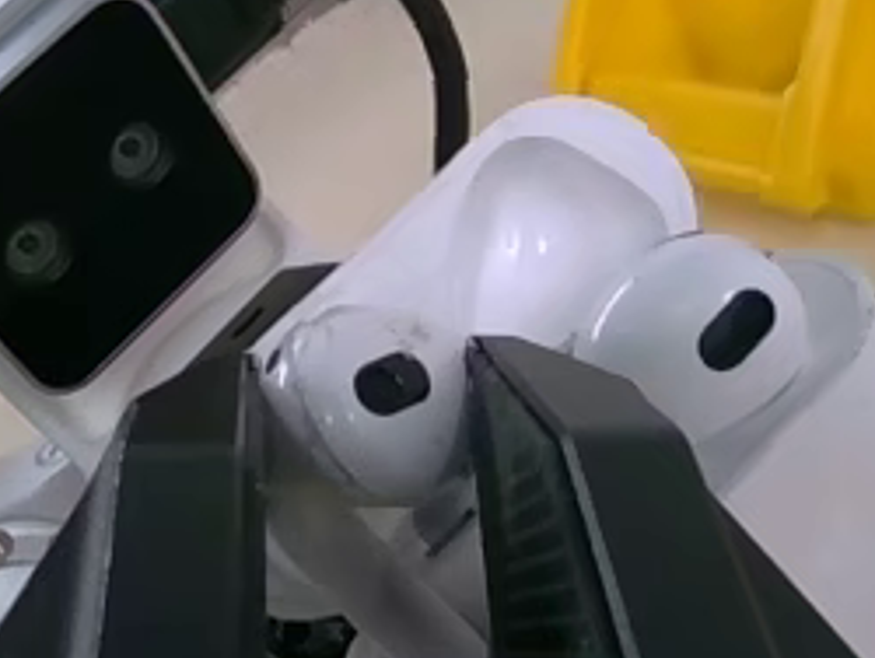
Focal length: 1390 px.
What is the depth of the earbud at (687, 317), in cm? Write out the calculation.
Real size: about 1.5 cm
Edges: (629, 275), (785, 388)
Size in the image = sqrt((785 - 629)^2 + (388 - 275)^2) = 193 px
Distance from the camera = focal length * real size / size in the image = 1390 * 1.5 / 193 = 10.8 cm
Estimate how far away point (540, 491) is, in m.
0.08
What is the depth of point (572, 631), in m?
0.07
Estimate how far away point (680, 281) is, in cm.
11.2
